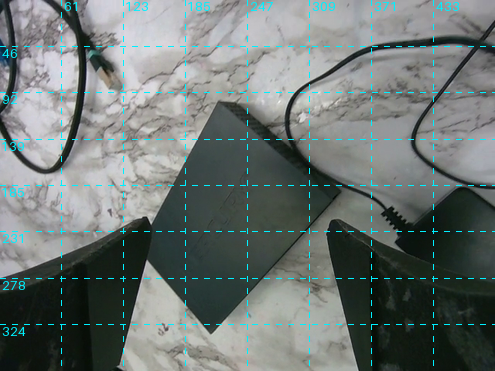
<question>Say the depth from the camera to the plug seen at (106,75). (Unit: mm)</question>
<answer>~272 millimeters</answer>
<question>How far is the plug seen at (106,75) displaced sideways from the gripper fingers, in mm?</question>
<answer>left 123 millimeters</answer>
